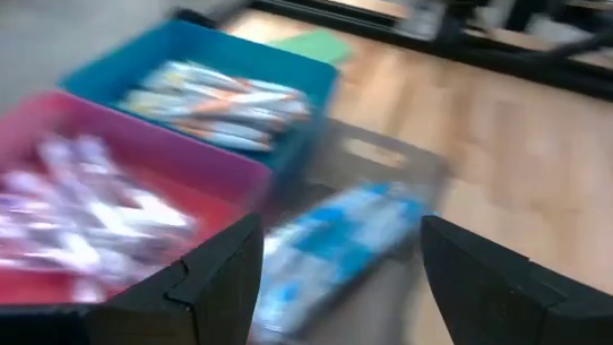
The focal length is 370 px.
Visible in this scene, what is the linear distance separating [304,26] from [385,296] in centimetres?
49.9

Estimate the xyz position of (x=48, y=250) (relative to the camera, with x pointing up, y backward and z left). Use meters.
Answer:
(-0.058, -0.274, 0.193)

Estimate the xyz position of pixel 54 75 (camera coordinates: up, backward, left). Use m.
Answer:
(0.521, -1.942, 1.346)

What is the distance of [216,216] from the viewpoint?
1.146 ft

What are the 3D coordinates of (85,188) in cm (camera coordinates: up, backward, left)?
(-1.4, -32.2, 19.5)

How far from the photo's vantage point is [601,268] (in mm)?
346

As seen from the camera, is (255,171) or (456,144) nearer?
(255,171)

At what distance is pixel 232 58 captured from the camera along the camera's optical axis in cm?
48.4

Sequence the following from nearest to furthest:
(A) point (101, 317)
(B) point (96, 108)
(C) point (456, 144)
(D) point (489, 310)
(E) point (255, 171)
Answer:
(A) point (101, 317) → (D) point (489, 310) → (E) point (255, 171) → (B) point (96, 108) → (C) point (456, 144)

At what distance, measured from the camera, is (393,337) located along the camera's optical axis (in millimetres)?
290

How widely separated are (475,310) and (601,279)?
0.360 metres

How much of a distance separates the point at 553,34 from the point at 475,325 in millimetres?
890

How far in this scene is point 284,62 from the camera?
1.500 feet

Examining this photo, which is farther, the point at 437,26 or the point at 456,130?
the point at 437,26

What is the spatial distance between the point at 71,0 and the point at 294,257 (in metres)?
3.085

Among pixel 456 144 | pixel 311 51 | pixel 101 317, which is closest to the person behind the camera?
pixel 101 317

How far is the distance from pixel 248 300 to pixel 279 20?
25.21 inches

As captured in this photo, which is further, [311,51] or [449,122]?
[311,51]

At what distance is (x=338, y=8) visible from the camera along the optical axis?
0.676m

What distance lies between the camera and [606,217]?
391mm

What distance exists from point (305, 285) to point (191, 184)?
173 millimetres

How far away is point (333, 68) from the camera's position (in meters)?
0.433

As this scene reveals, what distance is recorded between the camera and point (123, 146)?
1.203ft
